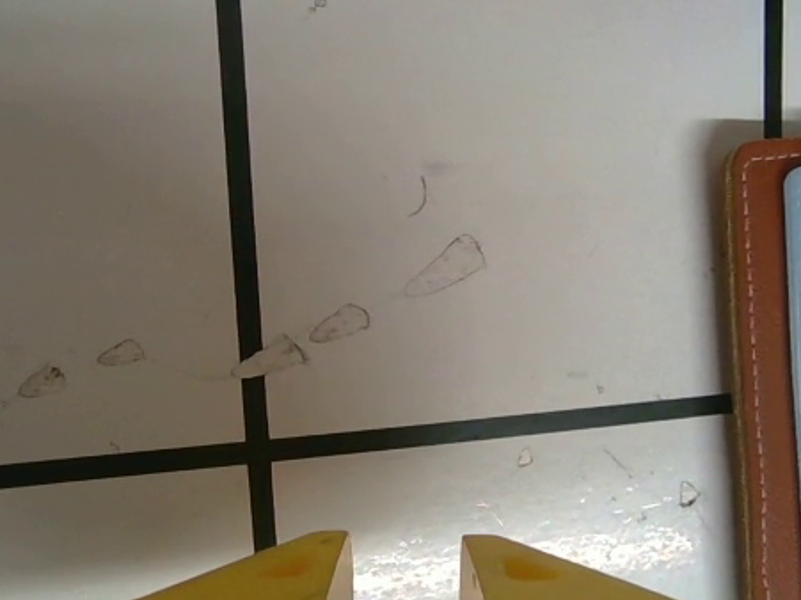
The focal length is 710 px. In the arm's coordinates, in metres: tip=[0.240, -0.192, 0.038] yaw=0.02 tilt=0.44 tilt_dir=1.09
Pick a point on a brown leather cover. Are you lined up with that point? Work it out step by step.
Brown leather cover: at (773, 563)
Spot straight below the gripper: (365, 490)
Gap right in the picture ~ 0.077 m
Gap up in the picture ~ -0.017 m
Picture right, in the arm's axes = (cos(yaw), sin(yaw)) = (cos(0.02), sin(0.02)) = (1.000, 0.020)
Picture up, in the arm's axes = (-sin(yaw), cos(yaw)) = (-0.020, 1.000)
Move = gap right * picture right + gap up * picture up = 0.077 * (1.000, 0.020) + (-0.017) * (-0.020, 1.000) = (0.077, -0.015) m
Goal = tip + move = (0.240, -0.192) + (0.077, -0.015) = (0.317, -0.207) m
Length of the move = sqrt(0.077**2 + (-0.015)**2) = 0.078 m
Lined up (within 0.02 m)? 0.078 >= 0.02, so no
